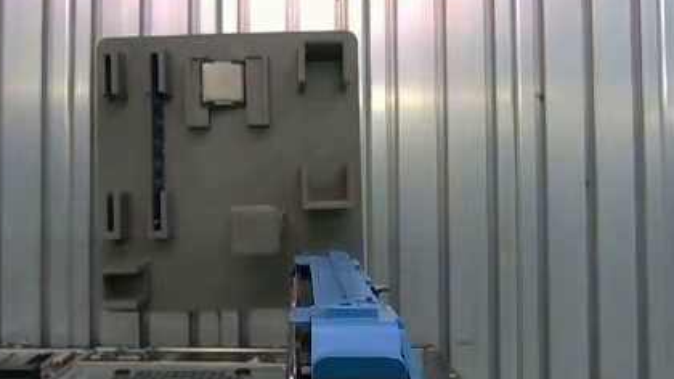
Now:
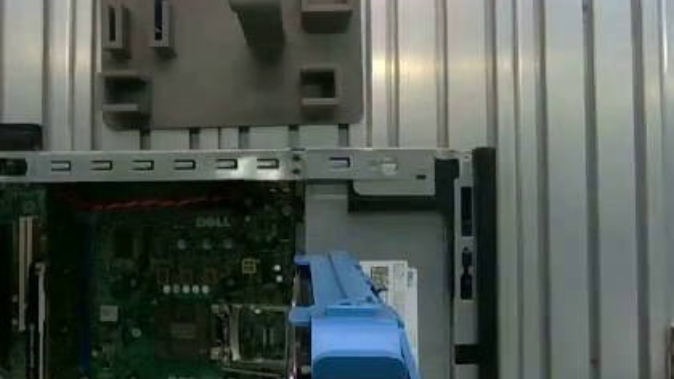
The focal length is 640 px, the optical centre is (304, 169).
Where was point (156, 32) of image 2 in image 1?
[155, 223]
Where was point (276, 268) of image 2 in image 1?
out of view
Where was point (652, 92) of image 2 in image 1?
[656, 268]
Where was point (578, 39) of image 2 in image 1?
[581, 215]
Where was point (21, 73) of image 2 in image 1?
[19, 251]
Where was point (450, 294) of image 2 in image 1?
out of view
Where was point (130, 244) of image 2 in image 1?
out of view
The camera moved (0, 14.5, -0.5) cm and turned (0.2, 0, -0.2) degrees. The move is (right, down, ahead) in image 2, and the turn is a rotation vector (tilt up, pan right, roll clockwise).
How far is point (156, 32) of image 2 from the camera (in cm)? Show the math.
In image 1: (155, 223)
Lens distortion: small
Corrected for the turn = (155, 223) rotated by (-0.2, 0, 0.2) degrees = (155, 225)
Disparity in y = 225 − 32 = 193 px
Pixels from centre = 225 − 169 = 56 px
Depth = (focal length × move down − pixels from centre × move ahead) ÷ disparity = (640 × 14.5 − 56 × (-0.5)) ÷ 193 = (9280 − (-28)) ÷ 193 = 9308 ÷ 193 = 48.2 cm
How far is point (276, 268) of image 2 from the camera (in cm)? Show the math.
In image 1: out of view, so can't triangulate
Depth by eye ≈ 48.0 cm
